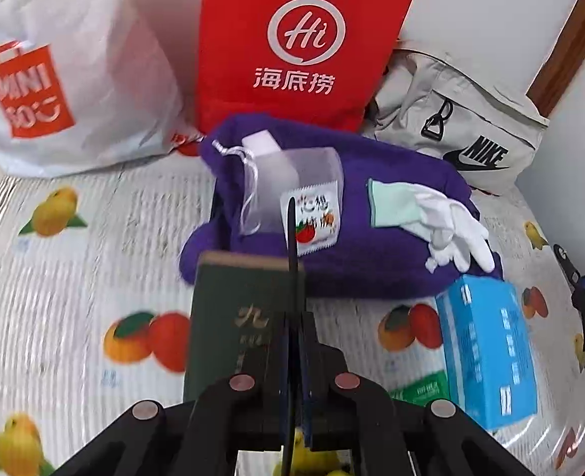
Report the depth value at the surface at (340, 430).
6.5cm
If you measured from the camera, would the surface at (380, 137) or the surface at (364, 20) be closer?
the surface at (364, 20)
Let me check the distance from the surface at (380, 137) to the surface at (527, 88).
47.9cm
